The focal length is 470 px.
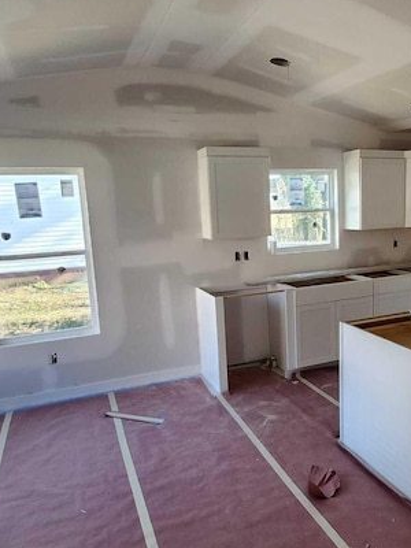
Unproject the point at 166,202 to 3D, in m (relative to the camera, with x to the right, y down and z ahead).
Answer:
(-0.34, -0.72, 4.88)

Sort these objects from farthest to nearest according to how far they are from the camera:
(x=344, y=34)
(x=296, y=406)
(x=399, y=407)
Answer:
(x=296, y=406)
(x=344, y=34)
(x=399, y=407)

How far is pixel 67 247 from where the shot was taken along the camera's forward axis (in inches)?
186

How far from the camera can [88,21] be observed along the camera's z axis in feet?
10.6

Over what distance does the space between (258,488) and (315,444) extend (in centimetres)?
65

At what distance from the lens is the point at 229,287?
5146mm

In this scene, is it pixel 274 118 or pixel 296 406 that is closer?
pixel 296 406

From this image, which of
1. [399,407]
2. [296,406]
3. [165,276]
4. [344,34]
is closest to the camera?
[399,407]

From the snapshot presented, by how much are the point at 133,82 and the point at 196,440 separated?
10.9 ft

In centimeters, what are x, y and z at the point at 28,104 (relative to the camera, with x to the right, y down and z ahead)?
(-148, -148, 446)

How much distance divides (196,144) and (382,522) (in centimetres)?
379

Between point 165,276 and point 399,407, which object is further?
point 165,276

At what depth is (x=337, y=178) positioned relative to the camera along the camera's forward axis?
5.43m

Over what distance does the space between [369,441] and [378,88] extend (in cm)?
317

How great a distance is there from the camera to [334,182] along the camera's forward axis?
17.8 ft

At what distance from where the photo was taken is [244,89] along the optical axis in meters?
4.98

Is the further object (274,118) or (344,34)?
(274,118)

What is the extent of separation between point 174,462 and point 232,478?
19.6 inches

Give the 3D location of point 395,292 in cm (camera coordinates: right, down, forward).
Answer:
(220, 21, 505)

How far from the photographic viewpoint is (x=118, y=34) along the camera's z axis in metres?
3.63

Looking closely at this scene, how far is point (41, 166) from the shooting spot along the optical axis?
14.8 ft

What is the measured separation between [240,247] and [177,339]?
1.19m

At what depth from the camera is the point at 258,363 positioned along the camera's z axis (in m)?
5.29
